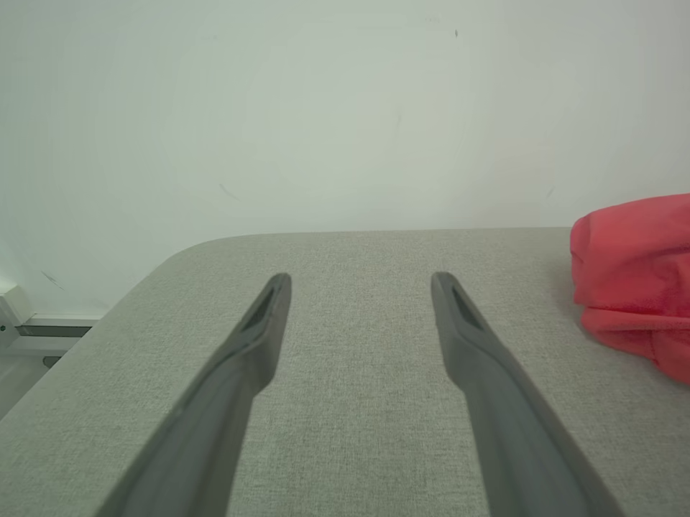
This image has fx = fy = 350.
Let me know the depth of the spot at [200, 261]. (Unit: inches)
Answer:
Approximately 18.1 in.
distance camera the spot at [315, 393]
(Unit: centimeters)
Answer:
Approximately 24.8 cm.
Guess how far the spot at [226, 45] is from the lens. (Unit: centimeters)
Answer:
Approximately 54.8 cm.
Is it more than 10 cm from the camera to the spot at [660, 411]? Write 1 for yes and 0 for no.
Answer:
1
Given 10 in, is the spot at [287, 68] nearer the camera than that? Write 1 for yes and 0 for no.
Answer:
0
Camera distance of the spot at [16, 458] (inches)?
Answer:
Approximately 9.1 in.
